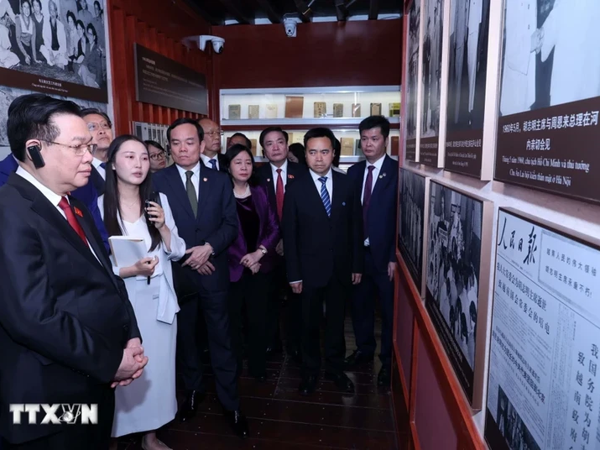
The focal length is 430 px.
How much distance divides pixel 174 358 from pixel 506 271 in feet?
6.72

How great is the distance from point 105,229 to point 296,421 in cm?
172

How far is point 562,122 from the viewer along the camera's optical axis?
1.87 feet

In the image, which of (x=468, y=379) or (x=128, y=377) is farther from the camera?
(x=128, y=377)

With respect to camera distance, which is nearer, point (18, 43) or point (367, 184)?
point (18, 43)

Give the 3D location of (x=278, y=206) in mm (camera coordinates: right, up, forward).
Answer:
(-187, 154, 3642)

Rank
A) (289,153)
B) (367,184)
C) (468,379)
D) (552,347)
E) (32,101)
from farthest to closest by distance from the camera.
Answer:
(289,153)
(367,184)
(32,101)
(468,379)
(552,347)

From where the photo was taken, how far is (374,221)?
3.18 metres

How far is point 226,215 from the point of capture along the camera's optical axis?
110 inches

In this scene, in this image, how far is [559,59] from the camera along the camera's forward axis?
1.94 ft

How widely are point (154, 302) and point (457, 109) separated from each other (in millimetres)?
1791

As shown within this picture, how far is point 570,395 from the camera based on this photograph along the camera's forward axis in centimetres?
58

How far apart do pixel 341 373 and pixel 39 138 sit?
8.46 feet

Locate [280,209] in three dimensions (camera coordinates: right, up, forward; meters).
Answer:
(-0.17, 0.13, 3.64)

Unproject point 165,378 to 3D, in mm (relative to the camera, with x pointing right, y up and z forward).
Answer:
(-736, -838, 2334)

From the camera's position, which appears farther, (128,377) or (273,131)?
(273,131)

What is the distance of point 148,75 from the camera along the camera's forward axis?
13.8ft

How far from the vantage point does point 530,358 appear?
0.69 meters

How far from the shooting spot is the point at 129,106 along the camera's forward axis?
3921 mm

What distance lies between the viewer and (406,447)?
221 centimetres

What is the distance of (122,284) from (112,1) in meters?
3.04

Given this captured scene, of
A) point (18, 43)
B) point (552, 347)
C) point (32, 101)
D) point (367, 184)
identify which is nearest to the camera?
point (552, 347)

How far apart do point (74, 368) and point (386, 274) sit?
229cm
